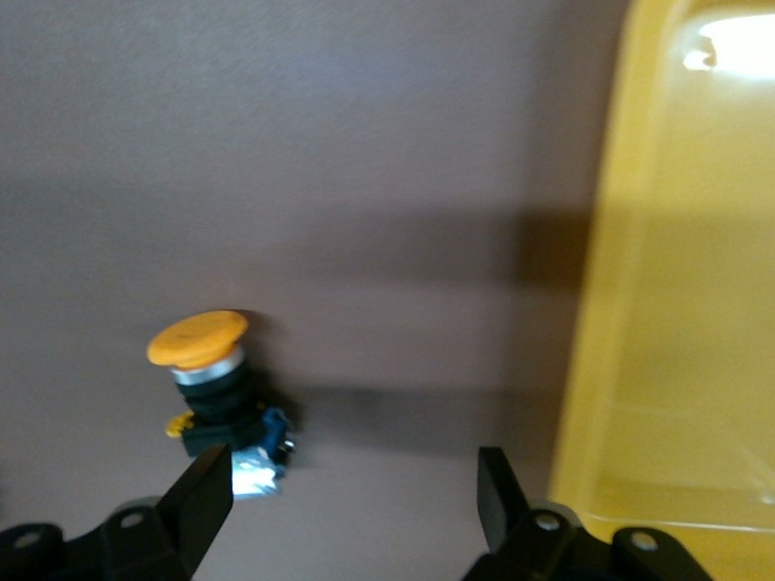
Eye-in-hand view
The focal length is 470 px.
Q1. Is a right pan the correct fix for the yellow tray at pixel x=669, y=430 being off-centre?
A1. yes

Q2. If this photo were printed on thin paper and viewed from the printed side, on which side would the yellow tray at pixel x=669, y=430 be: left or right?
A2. right

